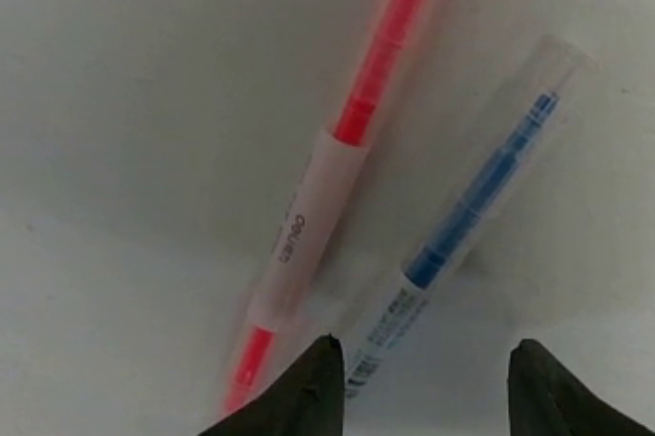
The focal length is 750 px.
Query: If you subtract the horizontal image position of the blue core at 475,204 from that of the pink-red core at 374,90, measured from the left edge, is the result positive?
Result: No.
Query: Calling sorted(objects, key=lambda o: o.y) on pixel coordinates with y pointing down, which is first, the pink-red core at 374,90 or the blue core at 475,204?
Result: The pink-red core.
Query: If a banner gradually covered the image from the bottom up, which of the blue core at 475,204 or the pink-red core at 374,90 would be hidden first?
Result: The blue core.
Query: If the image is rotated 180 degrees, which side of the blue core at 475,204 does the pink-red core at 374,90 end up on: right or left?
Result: Right.
